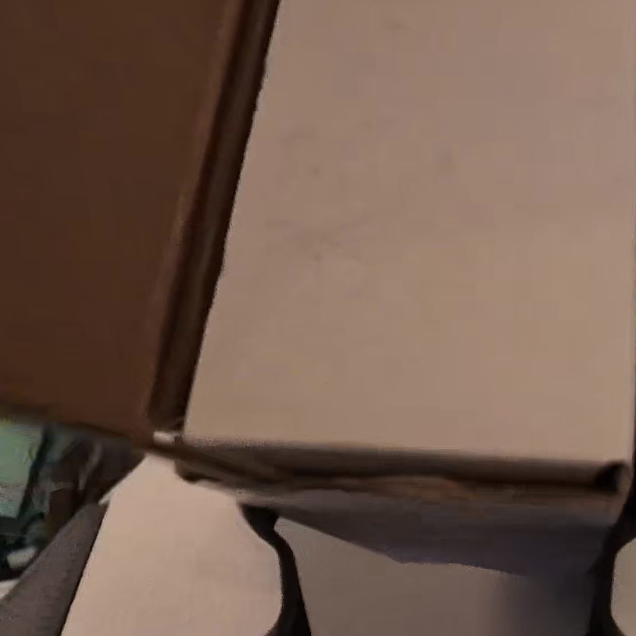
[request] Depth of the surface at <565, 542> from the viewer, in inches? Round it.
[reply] approximately 3 inches
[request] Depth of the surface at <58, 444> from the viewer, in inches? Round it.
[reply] approximately 183 inches
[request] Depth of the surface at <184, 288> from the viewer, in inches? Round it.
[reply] approximately 3 inches
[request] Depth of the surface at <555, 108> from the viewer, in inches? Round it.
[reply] approximately 3 inches
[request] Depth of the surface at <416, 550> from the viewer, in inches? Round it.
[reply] approximately 4 inches
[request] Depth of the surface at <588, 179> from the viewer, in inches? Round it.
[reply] approximately 3 inches
